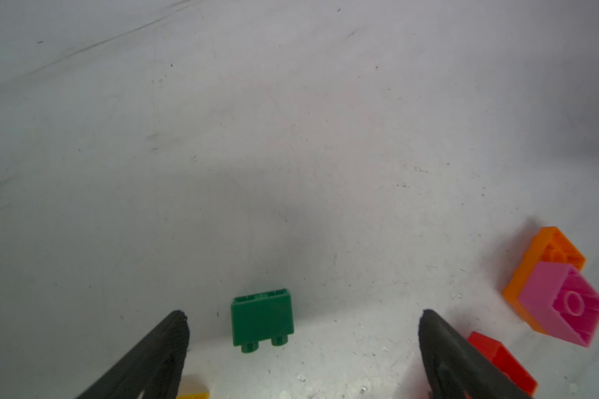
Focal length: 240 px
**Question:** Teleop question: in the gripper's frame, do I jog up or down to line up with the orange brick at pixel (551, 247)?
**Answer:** Move the gripper down.

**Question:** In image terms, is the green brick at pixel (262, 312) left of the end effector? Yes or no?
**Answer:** yes

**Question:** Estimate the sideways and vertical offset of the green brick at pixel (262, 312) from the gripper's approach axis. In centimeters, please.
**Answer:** The gripper should go 2.0 cm to the left and 2.6 cm down.

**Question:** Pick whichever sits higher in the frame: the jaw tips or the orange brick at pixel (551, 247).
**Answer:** The orange brick at pixel (551, 247) is higher in the frame.

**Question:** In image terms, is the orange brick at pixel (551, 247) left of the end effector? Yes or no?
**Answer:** no

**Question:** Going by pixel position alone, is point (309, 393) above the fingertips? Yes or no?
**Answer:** No.

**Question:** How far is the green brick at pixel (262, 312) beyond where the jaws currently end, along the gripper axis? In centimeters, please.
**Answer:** About 2.3 cm.

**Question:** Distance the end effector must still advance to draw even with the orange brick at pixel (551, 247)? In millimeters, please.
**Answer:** 76 mm from the fingertips.

